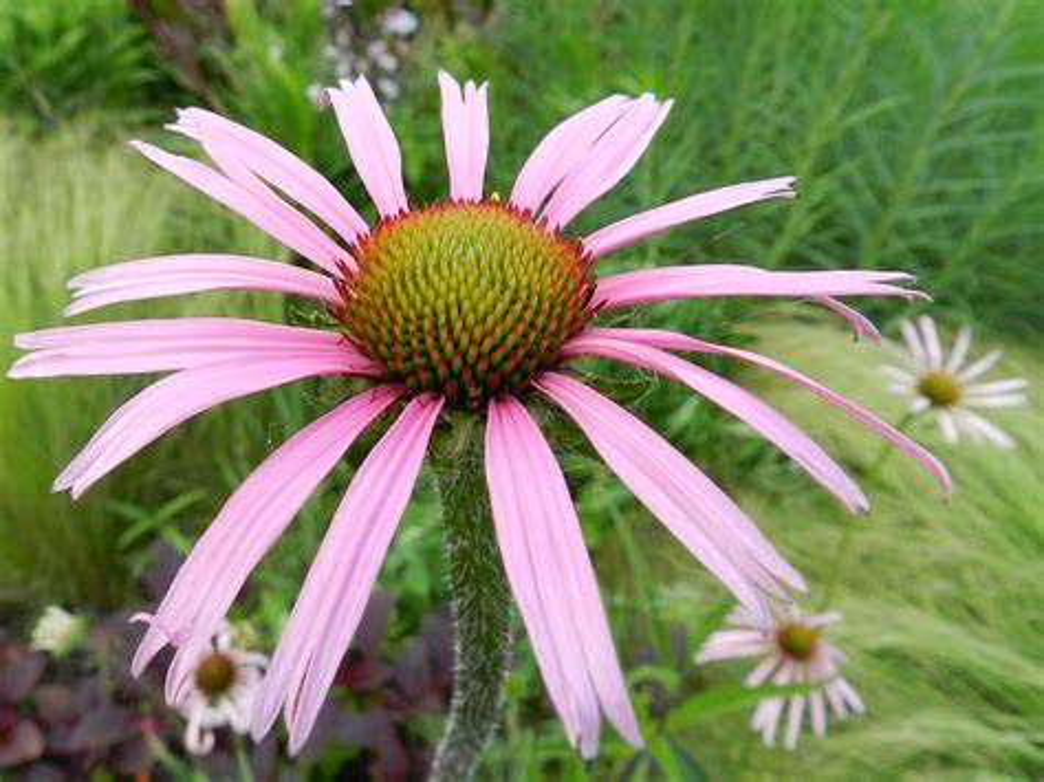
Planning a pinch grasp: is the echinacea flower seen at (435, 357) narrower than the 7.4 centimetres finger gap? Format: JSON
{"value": false}
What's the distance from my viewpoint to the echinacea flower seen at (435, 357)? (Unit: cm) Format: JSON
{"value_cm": 16.7}
